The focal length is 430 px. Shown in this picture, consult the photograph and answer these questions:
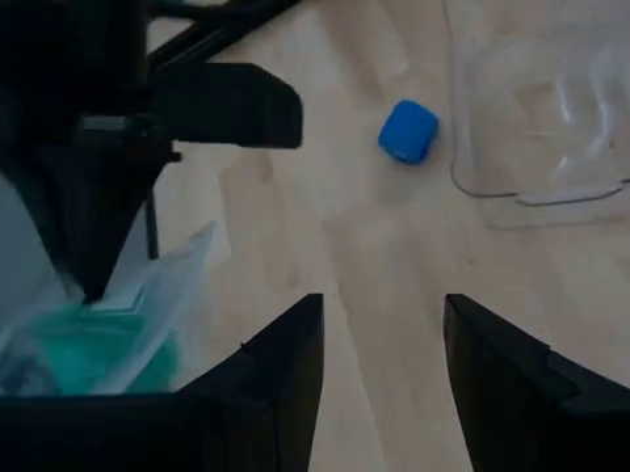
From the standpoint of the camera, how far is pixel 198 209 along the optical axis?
617 millimetres

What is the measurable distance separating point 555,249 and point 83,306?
0.382m

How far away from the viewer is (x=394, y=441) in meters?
0.396

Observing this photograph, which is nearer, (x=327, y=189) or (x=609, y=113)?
(x=609, y=113)

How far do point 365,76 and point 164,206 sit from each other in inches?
13.71

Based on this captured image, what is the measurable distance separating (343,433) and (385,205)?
24.6 cm

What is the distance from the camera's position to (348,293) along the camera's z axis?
468 mm

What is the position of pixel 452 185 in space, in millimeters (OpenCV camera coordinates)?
(149, -55, 453)

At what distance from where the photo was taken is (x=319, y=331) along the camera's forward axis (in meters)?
0.091

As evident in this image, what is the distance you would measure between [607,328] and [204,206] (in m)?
0.501

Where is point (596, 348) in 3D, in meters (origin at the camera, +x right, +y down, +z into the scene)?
(0.240, 0.096, 0.346)

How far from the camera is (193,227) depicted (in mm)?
609

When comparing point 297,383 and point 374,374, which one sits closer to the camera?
point 297,383

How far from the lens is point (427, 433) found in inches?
15.17

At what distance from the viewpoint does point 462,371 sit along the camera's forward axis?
0.091 m

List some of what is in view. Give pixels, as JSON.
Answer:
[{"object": "clear plastic tray", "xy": [568, 110]}]

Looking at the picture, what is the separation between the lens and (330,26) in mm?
617

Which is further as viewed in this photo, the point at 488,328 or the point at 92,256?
the point at 92,256
